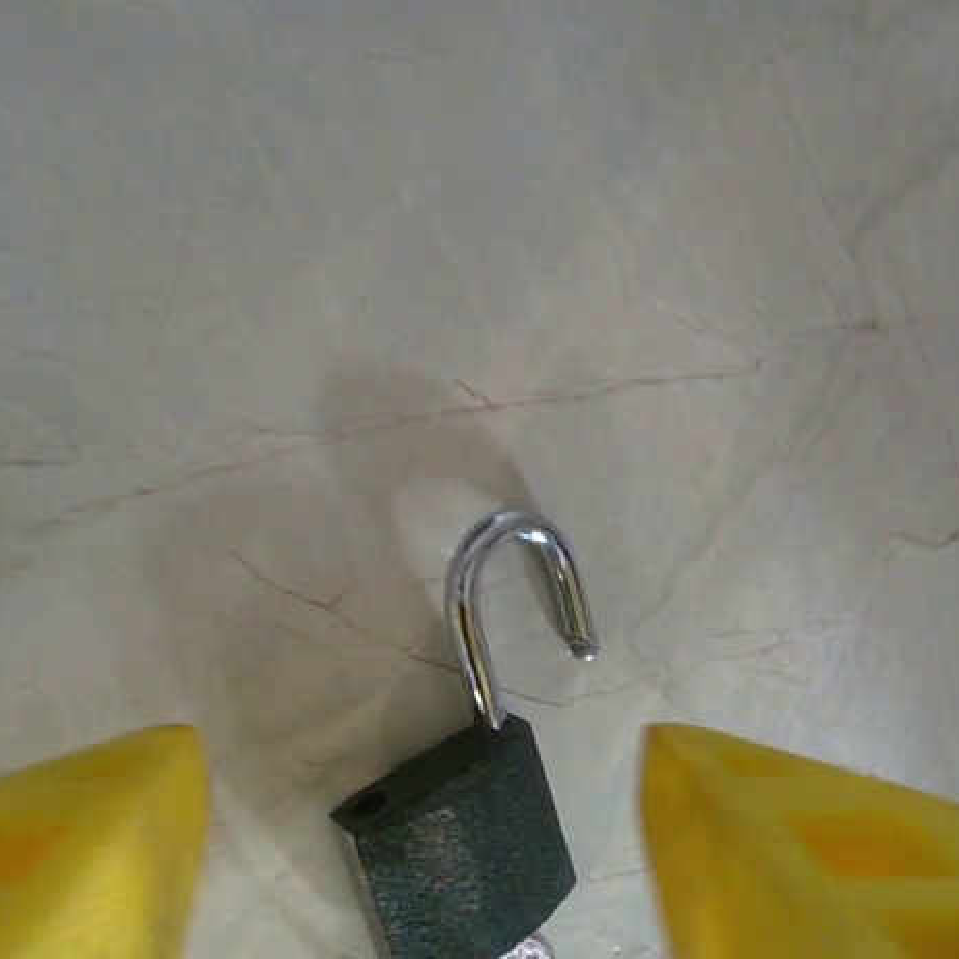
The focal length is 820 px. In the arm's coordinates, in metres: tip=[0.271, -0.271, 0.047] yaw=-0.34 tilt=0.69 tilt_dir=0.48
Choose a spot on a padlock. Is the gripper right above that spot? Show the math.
Padlock: pixel (456, 846)
Spot straight below the gripper: (328, 716)
Gap right in the picture ~ 0.014 m
Gap up in the picture ~ -0.017 m
Picture right, in the arm's axes = (cos(yaw), sin(yaw)) = (cos(-0.34), sin(-0.34)) = (0.943, -0.333)
Picture up, in the arm's axes = (-sin(yaw), cos(yaw)) = (0.333, 0.943)
Move = gap right * picture right + gap up * picture up = 0.014 * (0.943, -0.333) + (-0.017) * (0.333, 0.943) = (0.008, -0.021) m
Goal = tip + move = (0.271, -0.271) + (0.008, -0.021) = (0.279, -0.292) m
Distance to move = sqrt(0.008**2 + (-0.021)**2) = 0.022 m
Lined up (within 0.02 m)? 0.022 >= 0.02, so no
